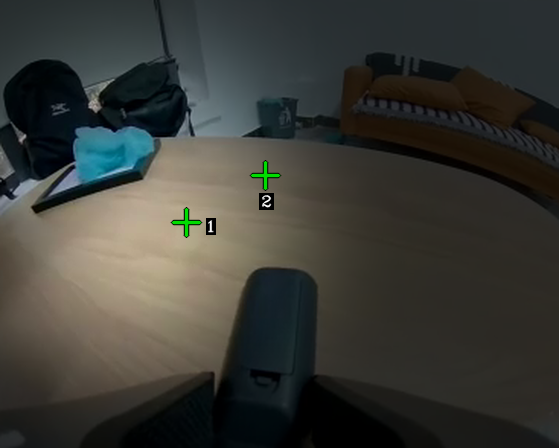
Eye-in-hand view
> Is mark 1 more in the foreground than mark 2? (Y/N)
Y
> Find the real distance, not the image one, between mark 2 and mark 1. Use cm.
11.0 centimetres
